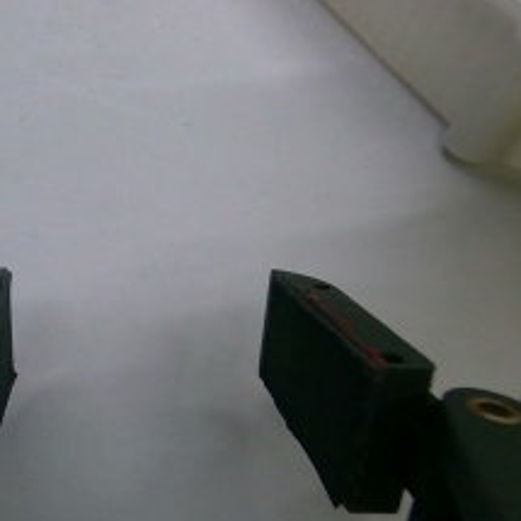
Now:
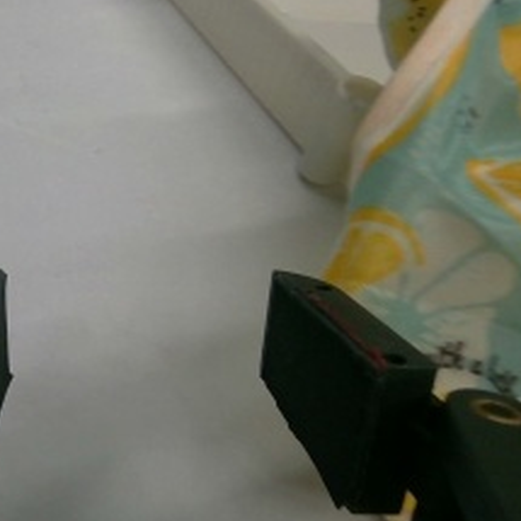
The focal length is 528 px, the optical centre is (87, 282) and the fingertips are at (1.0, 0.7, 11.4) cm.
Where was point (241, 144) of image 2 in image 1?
[363, 114]
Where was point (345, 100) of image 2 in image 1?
out of view
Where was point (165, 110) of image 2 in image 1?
[268, 74]
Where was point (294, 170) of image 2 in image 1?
[436, 146]
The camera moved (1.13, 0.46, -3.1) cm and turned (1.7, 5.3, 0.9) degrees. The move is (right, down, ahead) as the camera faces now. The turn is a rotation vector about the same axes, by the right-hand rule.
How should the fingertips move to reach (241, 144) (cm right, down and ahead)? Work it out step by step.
In image 1: (363, 114)
Lens distortion: small
With the camera's turn undone = (363, 114) rotated by (-1.7, -5.3, -0.9) degrees = (299, 134)
Disparity in x = 299 − 241 = 58 px
Pixels from centre = 299 − 87 = 212 px
Depth = (focal length × move right − pixels from centre × move ahead) ÷ disparity = (528 × 1.13 − 212 × (-3.1)) ÷ 58 = (596.64 − (-657.2)) ÷ 58 = 1253.84 ÷ 58 = 21.6 cm
Right of the camera = (x − centre x) × depth ÷ focal length = (241 − 87) × 21.6 ÷ 528 = 6.3 cm
Down from the camera = (y − centre y) × depth ÷ focal length = (144 − 282) × 21.6 ÷ 528 = -5.6 cm
Offset = (right, down, depth) − fingertips = (6.3, -5.6, 21.6) − (1.0, 0.7, 11.4) = (5.3, -6.3, 10.2) cm
Would closing now pinch that exact spot? no
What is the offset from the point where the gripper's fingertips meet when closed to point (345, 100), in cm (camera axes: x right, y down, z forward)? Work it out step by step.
In image 1: out of view, so can't triangulate
Estimated depth ≈ 16.9 cm
Right of the camera = (x − centre x) × depth ÷ focal length = (345 − 87) × 16.9 ÷ 528 = 8.3 cm
Down from the camera = (y − centre y) × depth ÷ focal length = (100 − 282) × 16.9 ÷ 528 = -5.8 cm
Offset = (right, down, depth) − fingertips = (8.3, -5.8, 16.9) − (1.0, 0.7, 11.4) = (7.3, -6.5, 5.5) cm
Would closing now pinch that exact spot? no
